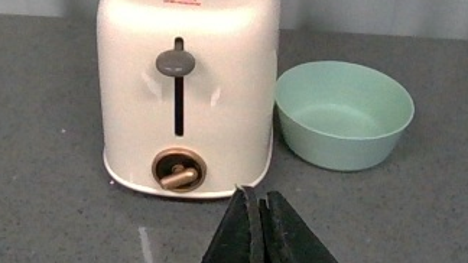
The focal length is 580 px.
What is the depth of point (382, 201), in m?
0.453
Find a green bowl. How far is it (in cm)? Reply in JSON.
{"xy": [344, 113], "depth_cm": 55.4}
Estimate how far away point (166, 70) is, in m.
0.344
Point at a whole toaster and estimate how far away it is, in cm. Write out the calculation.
Pixel: (188, 51)
Edge pixels: (98, 59), (276, 59)
Size in the image = 276 - 98 = 178 px
Actual size ≈ 12.3 cm
Distance from the camera = focal length * actual size / size in the image = 580 * 12.3 / 178 = 40.1 cm
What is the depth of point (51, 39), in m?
0.689
